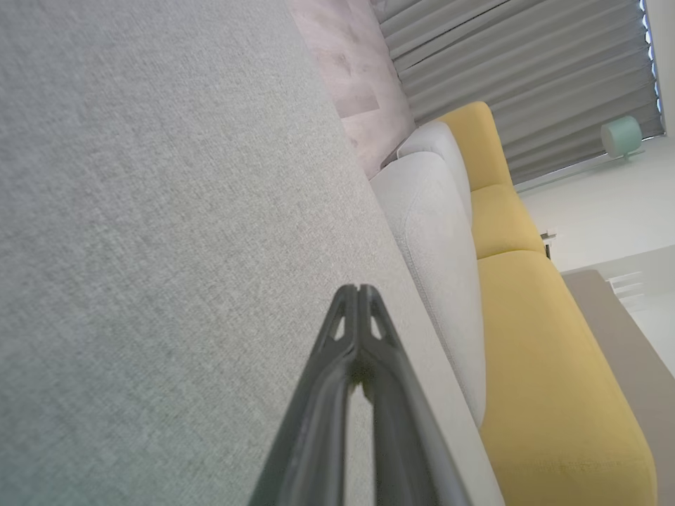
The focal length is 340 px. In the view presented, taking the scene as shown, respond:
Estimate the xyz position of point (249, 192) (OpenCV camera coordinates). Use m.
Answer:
(-0.049, -0.034, 0.198)

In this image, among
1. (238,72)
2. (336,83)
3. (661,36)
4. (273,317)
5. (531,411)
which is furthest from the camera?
(661,36)

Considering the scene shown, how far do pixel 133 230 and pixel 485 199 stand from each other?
8.250ft

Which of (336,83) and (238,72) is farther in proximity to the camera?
(336,83)

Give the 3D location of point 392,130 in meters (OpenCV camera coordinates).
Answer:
(0.384, -0.851, 2.395)

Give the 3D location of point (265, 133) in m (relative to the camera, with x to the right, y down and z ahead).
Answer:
(-0.047, -0.079, 0.233)

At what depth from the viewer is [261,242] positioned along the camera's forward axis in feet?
0.632

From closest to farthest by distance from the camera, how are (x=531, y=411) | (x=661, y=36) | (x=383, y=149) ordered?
(x=531, y=411) < (x=383, y=149) < (x=661, y=36)

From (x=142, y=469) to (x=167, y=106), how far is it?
154 millimetres

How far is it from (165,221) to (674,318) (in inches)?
85.83

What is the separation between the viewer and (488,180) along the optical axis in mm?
2613

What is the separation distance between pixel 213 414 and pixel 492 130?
2935 millimetres

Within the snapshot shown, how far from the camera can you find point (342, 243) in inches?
10.90

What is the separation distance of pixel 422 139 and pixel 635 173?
188.8 cm

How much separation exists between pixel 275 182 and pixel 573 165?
12.556 feet

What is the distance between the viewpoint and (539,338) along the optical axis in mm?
1025

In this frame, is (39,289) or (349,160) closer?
(39,289)

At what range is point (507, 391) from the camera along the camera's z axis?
89.4 centimetres

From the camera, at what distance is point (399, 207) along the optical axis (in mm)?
719

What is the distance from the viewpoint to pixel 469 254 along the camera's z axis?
3.810ft

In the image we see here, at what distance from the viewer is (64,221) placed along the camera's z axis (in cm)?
11.6

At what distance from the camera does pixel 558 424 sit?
752 millimetres
